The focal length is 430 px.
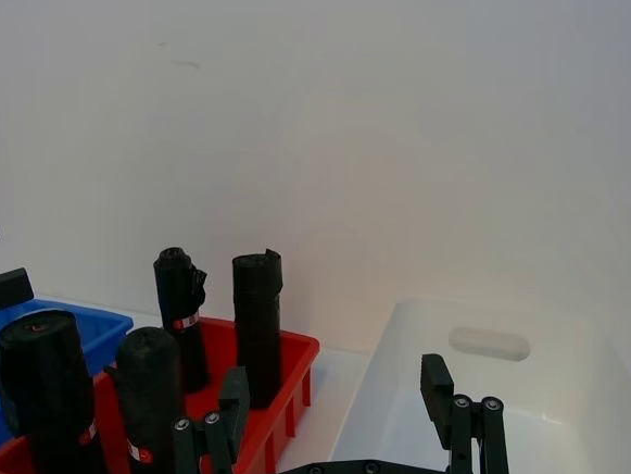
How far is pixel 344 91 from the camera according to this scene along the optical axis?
0.461 meters

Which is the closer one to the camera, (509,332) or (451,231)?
(509,332)

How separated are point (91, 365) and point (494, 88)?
1.625ft

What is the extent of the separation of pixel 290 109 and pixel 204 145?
0.125m

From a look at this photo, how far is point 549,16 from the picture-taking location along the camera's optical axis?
37.9cm

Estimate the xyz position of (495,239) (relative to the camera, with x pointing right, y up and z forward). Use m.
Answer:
(0.194, -0.003, 0.456)

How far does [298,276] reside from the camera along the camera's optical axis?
0.552m

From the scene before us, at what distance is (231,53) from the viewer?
490 mm

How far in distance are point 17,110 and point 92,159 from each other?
140 millimetres

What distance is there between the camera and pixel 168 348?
276 millimetres

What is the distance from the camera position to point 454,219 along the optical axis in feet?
1.520

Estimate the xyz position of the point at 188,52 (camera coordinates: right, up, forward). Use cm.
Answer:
(-15.1, 21.9, 50.8)

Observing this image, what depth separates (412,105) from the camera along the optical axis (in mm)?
442

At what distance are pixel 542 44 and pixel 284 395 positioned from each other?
39.6 cm

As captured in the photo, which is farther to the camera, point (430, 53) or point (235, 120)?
point (235, 120)

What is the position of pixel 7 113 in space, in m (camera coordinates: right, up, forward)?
(-0.450, 0.180, 0.627)

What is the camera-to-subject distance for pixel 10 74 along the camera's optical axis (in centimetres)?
60.4

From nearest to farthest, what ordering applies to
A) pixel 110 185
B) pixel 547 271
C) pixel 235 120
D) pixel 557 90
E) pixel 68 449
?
pixel 68 449
pixel 557 90
pixel 547 271
pixel 235 120
pixel 110 185

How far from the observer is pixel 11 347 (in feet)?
0.920

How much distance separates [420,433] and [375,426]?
64 millimetres

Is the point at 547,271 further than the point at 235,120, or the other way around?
the point at 235,120

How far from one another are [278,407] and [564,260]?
0.324 m

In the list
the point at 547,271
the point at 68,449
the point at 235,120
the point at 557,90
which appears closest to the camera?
the point at 68,449
